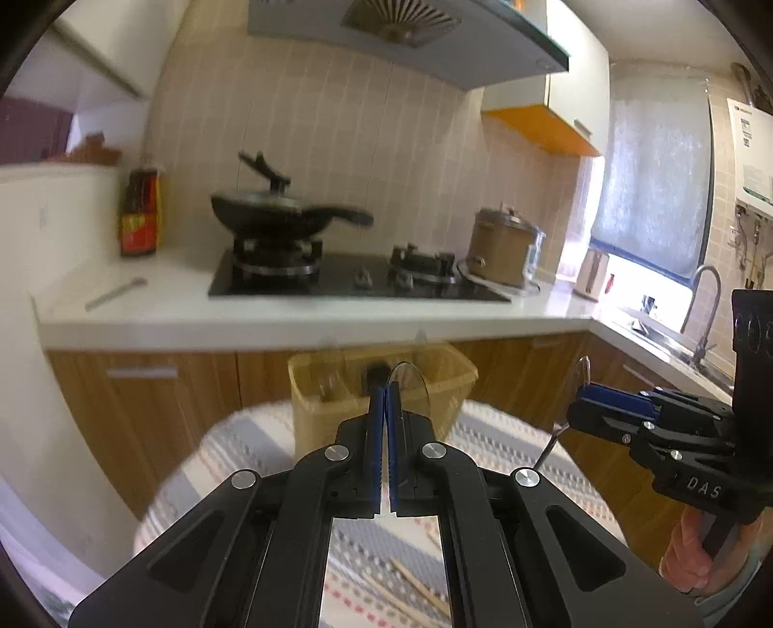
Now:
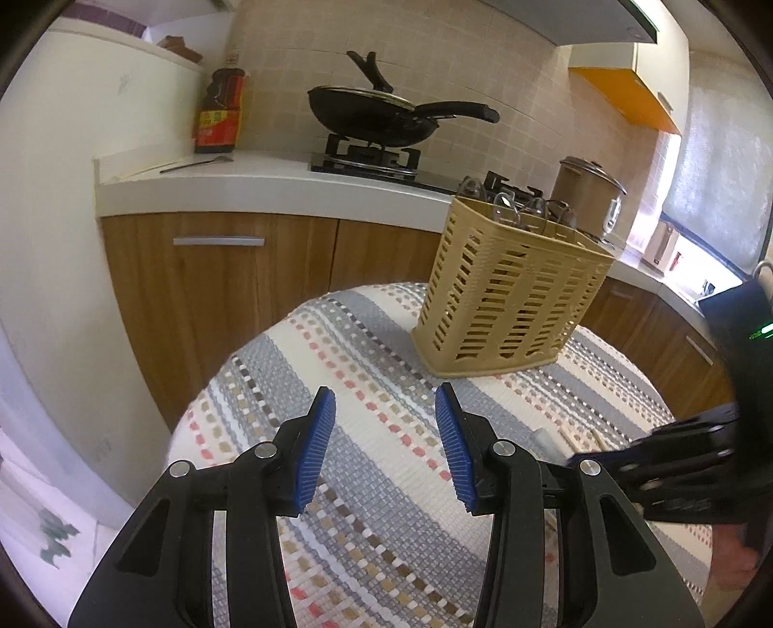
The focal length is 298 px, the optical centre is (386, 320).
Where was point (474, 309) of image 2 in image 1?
hidden
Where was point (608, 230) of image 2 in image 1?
[528, 276]
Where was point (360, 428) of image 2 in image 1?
hidden
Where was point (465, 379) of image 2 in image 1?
hidden
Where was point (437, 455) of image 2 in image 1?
hidden
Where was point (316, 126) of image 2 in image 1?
hidden
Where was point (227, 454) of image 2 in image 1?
hidden
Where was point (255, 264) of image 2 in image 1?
[175, 388]
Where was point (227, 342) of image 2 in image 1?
[168, 449]
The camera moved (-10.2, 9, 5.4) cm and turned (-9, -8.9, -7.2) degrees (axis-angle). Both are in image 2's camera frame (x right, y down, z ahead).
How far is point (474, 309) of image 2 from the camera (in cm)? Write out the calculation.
In image 1: hidden, so can't triangulate
Estimated depth ~ 22.1 cm
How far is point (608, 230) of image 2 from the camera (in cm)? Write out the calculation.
In image 1: (528, 276)
Lens distortion: too large to triangulate
Estimated depth ~ 78.5 cm
